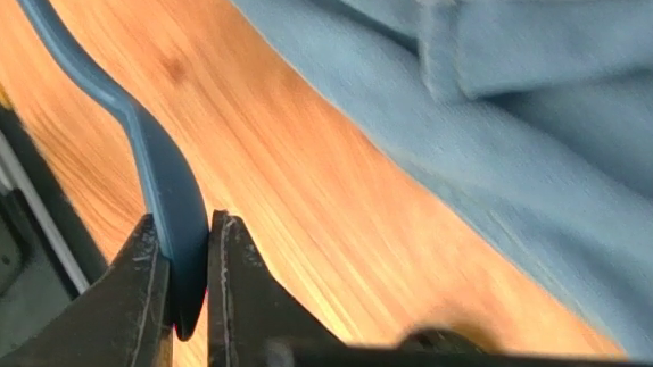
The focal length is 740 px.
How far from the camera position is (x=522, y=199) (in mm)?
284

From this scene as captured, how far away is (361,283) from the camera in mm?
356

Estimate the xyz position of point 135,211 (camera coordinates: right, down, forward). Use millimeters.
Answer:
(-113, 17, 424)

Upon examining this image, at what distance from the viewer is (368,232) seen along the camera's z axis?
35.4 cm

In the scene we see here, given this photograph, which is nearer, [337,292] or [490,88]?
[490,88]

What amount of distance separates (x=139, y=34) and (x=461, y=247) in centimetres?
22.3

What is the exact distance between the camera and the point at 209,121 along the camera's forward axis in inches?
15.71

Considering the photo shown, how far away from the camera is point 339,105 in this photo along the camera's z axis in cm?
33.3

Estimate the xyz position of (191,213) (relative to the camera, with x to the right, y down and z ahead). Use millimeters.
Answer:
(-23, 5, 124)

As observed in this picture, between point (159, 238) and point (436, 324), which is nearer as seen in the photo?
point (159, 238)

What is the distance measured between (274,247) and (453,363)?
13.54 inches

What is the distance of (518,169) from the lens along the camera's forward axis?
0.925 ft

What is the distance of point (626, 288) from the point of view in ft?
0.913

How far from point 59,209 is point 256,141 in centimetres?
16.4

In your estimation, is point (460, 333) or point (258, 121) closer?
point (460, 333)

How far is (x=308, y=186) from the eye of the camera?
1.209ft

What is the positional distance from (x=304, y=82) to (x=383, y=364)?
34.0 centimetres

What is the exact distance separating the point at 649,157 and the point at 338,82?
0.122 metres

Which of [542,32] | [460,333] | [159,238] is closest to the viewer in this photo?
[159,238]

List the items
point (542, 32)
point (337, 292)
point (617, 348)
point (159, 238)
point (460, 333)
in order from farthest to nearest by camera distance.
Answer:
point (337, 292) → point (460, 333) → point (617, 348) → point (542, 32) → point (159, 238)

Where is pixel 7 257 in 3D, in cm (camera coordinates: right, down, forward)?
(-21.3, 5.1, 46.7)

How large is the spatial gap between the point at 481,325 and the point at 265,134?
138 mm

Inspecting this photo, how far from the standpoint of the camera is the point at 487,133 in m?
0.290
